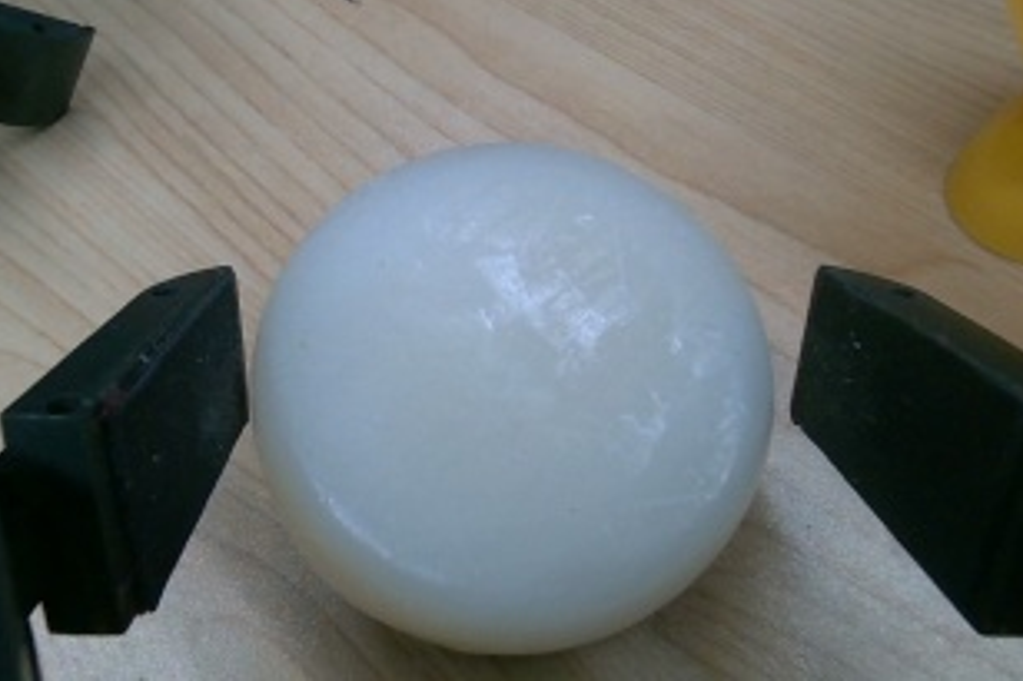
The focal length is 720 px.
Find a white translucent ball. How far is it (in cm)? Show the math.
Location: (513, 367)
Endpoints: (254, 400), (768, 400)
Span in pixels = 768 - 254 = 514 px
Physical span ≈ 6.1 cm
Distance from the camera = focal length × physical span / span in pixels = 720 × 6.1 / 514 = 8.5 cm
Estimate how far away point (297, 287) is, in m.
0.093
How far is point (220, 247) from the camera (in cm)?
13.8
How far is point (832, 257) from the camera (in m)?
0.129
